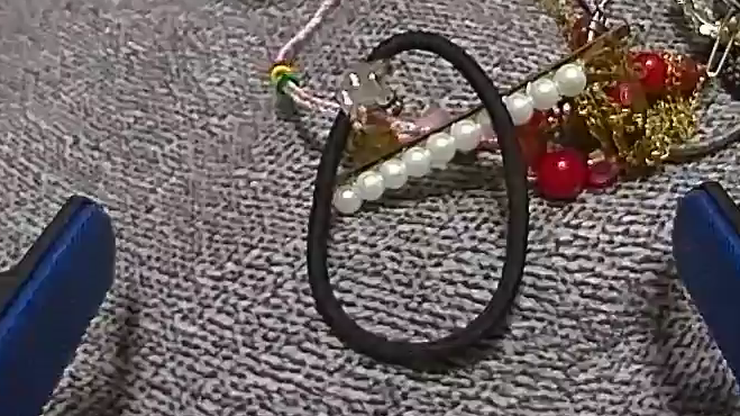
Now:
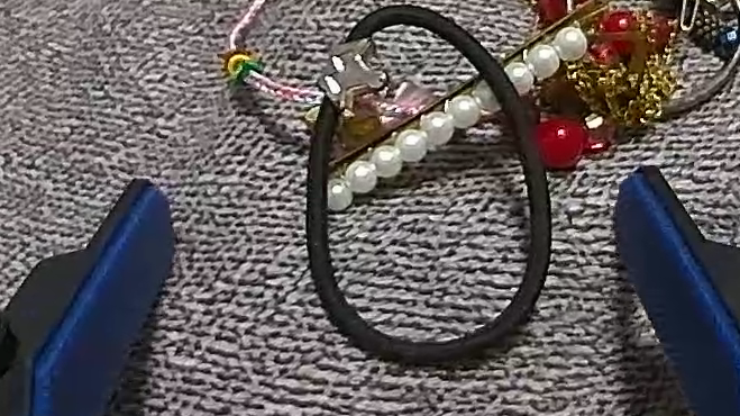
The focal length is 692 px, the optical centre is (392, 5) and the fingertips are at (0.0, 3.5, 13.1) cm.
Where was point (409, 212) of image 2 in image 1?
[409, 222]
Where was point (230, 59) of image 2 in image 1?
[274, 69]
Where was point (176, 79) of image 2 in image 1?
[233, 84]
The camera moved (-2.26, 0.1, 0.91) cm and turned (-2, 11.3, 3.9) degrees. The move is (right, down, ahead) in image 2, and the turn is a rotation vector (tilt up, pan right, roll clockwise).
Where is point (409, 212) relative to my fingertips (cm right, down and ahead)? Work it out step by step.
Same point in image 1: (409, 222)
Lens distortion: small
Without the rotation = (409, 222) rotated by (2, -11.3, -3.9) degrees = (286, 201)
Disparity in x = 286 − 409 = -123 px
Pixels from centre = 286 − 392 = -106 px
Depth = (focal length × move right − pixels from centre × move ahead) / disparity = (692 × (-2.26) − (-106) × 0.91) / (-123) = (-1563.92 − (-96.46)) / (-123) = -1467.46 / (-123) = 11.9 cm
Right of the camera = (x − centre x) × depth / focal length = (409 − 392) × 11.9 / 692 = 0.3 cm
Down from the camera = (y − centre y) × depth / focal length = (212 − 5) × 11.9 / 692 = 3.6 cm
Offset = (right, down, depth) − fingertips = (0.3, 3.6, 11.9) − (0.0, 3.5, 13.1) = (0.3, 0.1, -1.2) cm
Between the fingers? yes
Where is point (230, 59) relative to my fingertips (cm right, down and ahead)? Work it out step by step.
Same point in image 1: (274, 69)
Lens distortion: small
Without the rotation = (274, 69) rotated by (2, -11.3, -3.9) degrees = (132, 61)
Disparity in x = 132 − 230 = -98 px
Pixels from centre = 132 − 392 = -260 px
Depth = (focal length × move right − pixels from centre × move ahead) / disparity = (692 × (-2.26) − (-260) × 0.91) / (-98) = (-1563.92 − (-236.6)) / (-98) = -1327.32 / (-98) = 13.5 cm
Right of the camera = (x − centre x) × depth / focal length = (230 − 392) × 13.5 / 692 = -3.2 cm
Down from the camera = (y − centre y) × depth / focal length = (59 − 5) × 13.5 / 692 = 1.1 cm
Offset = (right, down, depth) − fingertips = (-3.2, 1.1, 13.5) − (0.0, 3.5, 13.1) = (-3.2, -2.4, 0.4) cm
Between the fingers? no
